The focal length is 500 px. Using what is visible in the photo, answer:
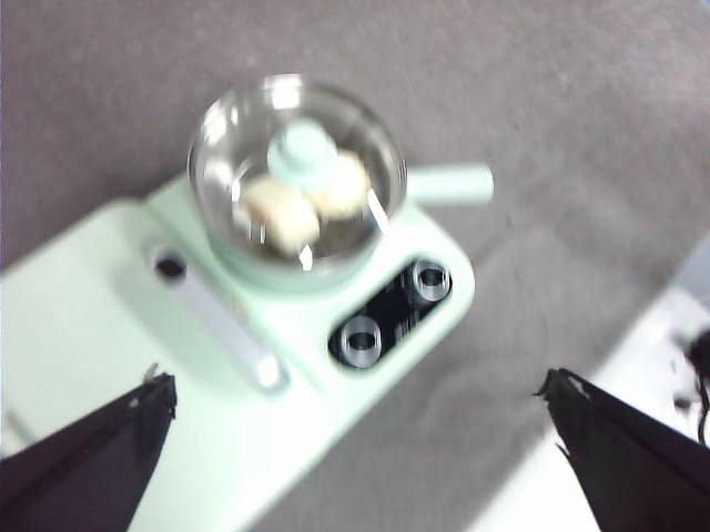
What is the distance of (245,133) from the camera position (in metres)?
0.395

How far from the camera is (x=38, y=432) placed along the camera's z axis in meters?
0.342

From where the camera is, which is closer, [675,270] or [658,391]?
[658,391]

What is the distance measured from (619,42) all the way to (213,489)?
2.273 feet

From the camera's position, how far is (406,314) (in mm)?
436

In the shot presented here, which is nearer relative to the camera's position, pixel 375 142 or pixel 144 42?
pixel 375 142

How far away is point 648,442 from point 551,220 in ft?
1.664

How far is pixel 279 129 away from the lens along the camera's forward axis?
15.93 inches

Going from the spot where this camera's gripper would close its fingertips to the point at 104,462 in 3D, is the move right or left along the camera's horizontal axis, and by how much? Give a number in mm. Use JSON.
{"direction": "left", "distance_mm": 49}

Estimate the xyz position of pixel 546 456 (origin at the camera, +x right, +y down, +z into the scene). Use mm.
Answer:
(174, 181, 482)

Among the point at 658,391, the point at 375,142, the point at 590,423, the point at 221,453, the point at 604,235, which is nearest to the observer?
the point at 590,423

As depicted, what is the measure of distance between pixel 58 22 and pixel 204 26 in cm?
15.0

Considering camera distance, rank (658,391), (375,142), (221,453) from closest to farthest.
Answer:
(221,453) < (375,142) < (658,391)

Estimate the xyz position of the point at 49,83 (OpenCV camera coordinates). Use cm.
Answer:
(-31.6, -18.5, 50.9)

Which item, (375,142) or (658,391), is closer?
(375,142)

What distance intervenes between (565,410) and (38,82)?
58.4 centimetres

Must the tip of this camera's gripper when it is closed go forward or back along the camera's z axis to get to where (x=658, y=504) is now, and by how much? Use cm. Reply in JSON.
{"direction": "back", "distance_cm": 4.0}

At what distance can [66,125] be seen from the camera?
0.498m

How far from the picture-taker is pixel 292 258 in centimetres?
34.7

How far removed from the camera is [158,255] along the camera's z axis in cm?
34.9

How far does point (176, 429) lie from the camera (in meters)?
0.352

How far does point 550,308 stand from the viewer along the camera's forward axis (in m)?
0.528

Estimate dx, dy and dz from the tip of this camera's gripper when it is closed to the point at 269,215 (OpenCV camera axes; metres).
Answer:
(-0.069, -0.066, 0.240)

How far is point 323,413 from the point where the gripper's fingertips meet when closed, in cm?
26.1

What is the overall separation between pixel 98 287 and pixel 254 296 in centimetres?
11.5

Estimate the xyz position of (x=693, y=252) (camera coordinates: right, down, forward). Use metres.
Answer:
(0.377, -0.016, 0.578)

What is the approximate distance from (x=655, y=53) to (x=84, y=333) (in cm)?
72.9
